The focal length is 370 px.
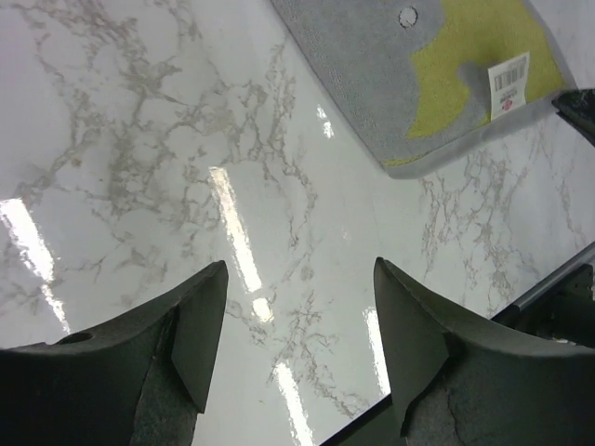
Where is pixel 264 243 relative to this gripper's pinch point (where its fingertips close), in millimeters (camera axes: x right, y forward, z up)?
(-27, 127, 4)

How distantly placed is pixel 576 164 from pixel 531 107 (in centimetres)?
26.5

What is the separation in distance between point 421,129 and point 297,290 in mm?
166

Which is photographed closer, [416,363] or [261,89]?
[416,363]

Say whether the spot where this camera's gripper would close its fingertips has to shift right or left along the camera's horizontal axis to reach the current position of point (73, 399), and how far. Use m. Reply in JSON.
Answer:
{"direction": "left", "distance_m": 0.033}

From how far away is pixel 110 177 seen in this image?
8.59 inches

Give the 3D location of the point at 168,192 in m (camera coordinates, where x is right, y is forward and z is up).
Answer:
(-0.087, 0.236, 0.021)

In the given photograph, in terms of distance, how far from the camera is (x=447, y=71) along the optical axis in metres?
0.29

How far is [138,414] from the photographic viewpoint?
7.2cm

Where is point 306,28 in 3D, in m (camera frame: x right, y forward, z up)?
(0.003, 0.266, 0.144)

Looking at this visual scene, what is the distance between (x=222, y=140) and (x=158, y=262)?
9.2 centimetres

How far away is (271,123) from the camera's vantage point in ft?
0.86

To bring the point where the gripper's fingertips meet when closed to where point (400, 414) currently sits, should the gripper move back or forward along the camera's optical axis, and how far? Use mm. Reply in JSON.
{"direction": "back", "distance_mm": 37}

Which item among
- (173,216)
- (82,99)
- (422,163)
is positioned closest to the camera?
(82,99)

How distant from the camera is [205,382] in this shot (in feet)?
0.39

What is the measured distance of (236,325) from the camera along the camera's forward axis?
27.5 cm

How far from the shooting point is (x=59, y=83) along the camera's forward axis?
0.20 metres

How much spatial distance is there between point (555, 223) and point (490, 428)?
526 millimetres

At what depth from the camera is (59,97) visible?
0.20 m

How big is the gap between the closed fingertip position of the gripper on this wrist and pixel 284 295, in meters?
0.15

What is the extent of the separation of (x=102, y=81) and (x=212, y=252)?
0.12 m

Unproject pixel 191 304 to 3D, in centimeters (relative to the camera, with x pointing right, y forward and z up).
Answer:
(-3.2, 10.3, -2.3)

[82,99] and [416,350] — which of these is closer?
[416,350]

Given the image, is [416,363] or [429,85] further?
[429,85]

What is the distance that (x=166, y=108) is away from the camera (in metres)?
0.23

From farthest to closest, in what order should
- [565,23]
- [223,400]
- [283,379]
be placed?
[565,23] → [283,379] → [223,400]

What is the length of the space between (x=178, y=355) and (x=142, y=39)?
0.653 feet
